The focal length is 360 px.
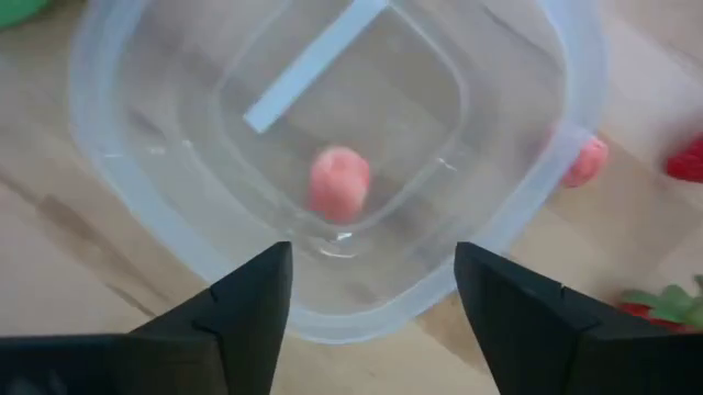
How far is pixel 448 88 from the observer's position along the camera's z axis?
0.171 metres

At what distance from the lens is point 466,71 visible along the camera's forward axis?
17.0 centimetres

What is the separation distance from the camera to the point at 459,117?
173mm

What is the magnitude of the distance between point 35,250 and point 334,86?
185 mm

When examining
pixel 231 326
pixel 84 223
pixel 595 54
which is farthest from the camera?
pixel 84 223

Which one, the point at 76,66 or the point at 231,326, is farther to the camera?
the point at 76,66

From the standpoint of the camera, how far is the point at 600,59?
16.6 cm

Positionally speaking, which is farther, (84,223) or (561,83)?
(84,223)

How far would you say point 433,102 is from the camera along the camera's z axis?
0.171 meters

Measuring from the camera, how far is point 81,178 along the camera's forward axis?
187 millimetres

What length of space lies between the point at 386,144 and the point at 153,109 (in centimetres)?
11.9

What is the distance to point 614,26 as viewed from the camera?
0.164 metres

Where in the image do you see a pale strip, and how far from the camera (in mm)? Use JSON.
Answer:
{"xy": [313, 63], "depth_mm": 167}

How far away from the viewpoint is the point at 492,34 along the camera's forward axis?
168 millimetres

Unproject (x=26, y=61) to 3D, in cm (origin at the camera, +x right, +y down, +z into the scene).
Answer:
(-16.6, -7.0, 18.1)

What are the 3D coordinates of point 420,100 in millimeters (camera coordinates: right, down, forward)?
(33, -47, 171)

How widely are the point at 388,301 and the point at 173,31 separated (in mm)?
174

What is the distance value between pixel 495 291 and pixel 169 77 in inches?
6.94
